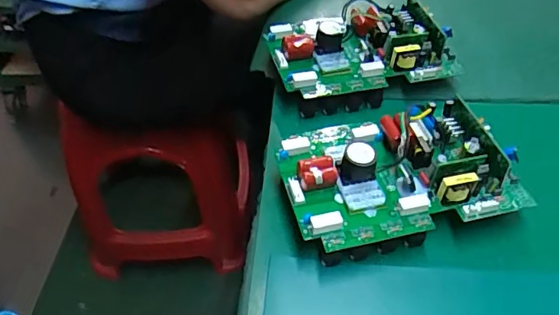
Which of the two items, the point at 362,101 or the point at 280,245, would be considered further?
the point at 362,101

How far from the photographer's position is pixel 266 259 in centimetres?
37.6

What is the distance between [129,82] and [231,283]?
1.645 ft

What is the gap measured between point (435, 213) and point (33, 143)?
1484 mm

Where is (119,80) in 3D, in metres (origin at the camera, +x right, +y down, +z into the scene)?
(-0.265, -0.127, 0.838)

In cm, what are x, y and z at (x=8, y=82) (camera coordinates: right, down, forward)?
(-80.1, -22.0, 149.8)

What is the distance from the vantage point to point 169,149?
2.983ft

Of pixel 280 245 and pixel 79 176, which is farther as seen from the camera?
pixel 79 176

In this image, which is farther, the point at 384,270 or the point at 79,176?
the point at 79,176

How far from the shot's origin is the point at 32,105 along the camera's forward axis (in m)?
1.525

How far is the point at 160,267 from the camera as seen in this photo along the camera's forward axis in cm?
115.4

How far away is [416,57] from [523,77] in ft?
0.466

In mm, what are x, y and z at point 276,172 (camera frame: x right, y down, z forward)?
(-3, 12, 412)

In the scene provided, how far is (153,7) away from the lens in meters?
0.708

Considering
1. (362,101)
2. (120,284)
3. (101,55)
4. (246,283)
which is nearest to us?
(246,283)

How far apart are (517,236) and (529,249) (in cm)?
1.3

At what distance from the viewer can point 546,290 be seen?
365 mm

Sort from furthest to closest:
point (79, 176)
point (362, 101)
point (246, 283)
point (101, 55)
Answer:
point (79, 176) → point (101, 55) → point (362, 101) → point (246, 283)

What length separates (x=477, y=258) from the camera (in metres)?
0.383

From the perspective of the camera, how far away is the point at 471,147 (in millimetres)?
398

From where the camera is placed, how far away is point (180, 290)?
3.732ft

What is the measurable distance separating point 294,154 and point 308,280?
102mm

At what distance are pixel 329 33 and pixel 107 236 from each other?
0.784 meters
